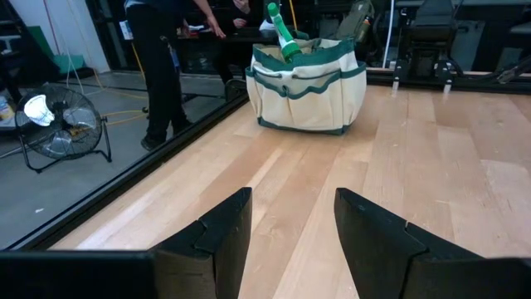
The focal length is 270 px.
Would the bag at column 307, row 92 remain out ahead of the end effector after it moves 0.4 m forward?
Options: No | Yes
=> No
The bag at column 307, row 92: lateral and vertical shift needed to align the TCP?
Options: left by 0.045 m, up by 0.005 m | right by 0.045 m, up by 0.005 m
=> right by 0.045 m, up by 0.005 m
